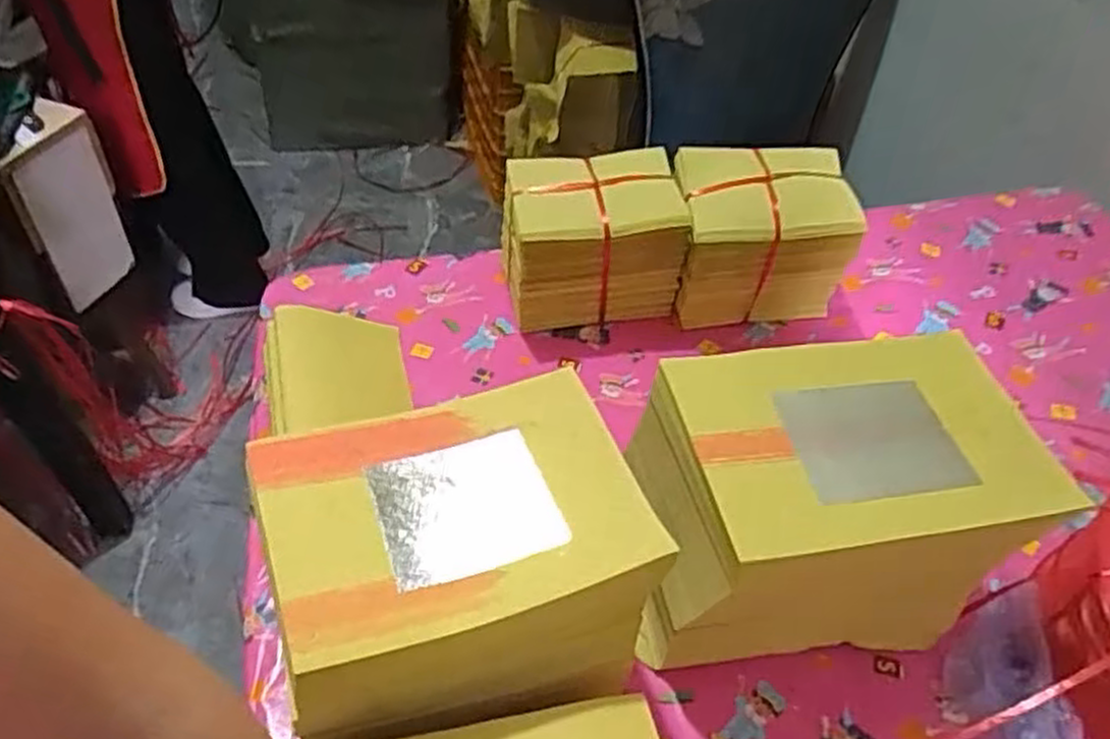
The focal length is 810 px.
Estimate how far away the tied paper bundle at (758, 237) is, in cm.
82.8
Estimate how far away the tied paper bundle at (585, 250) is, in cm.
83.2
